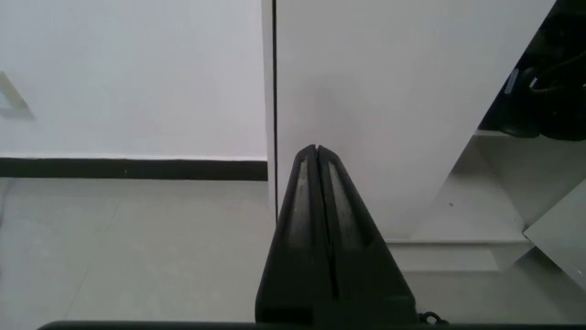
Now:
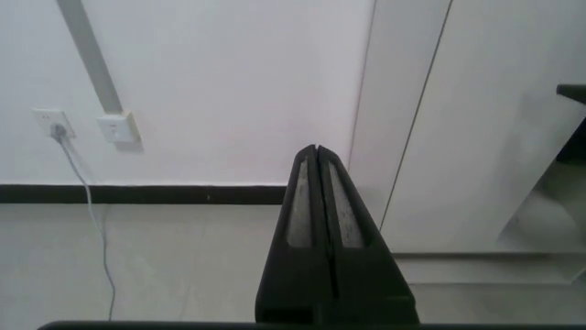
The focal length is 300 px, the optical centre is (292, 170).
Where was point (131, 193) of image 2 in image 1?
[37, 167]
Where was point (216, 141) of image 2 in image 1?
[116, 108]
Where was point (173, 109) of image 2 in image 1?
[53, 68]
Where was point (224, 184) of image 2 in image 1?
[139, 157]
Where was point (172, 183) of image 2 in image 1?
[80, 156]
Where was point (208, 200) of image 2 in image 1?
[123, 175]
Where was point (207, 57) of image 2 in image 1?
out of view
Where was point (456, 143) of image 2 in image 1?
[345, 111]
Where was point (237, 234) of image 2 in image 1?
[153, 213]
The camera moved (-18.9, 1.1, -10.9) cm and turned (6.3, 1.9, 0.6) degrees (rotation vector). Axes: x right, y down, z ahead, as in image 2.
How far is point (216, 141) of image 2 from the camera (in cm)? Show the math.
In image 1: (116, 108)
Lens distortion: small
Corrected for the turn = (116, 108) rotated by (-6.3, -1.9, -0.6) degrees = (105, 143)
Shift in x = 105 − 216 = -111 px
Pixels from centre = 105 − 292 = -187 px
Depth = (focal length × move right − pixels from centre × move ahead) / shift = (300 × (-18.9) − (-187) × (-10.9)) / (-111) = (-5670 − 2038.3) / (-111) = -7708.3 / (-111) = 69.4 cm
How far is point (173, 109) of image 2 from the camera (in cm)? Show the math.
In image 1: (53, 68)
Lens distortion: small
Corrected for the turn = (53, 68) rotated by (-6.3, -1.9, -0.6) degrees = (43, 104)
Shift in x = 43 − 173 = -130 px
Pixels from centre = 43 − 292 = -249 px
Depth = (focal length × move right − pixels from centre × move ahead) / shift = (300 × (-18.9) − (-249) × (-10.9)) / (-130) = (-5670 − 2714.1) / (-130) = -8384.1 / (-130) = 64.5 cm
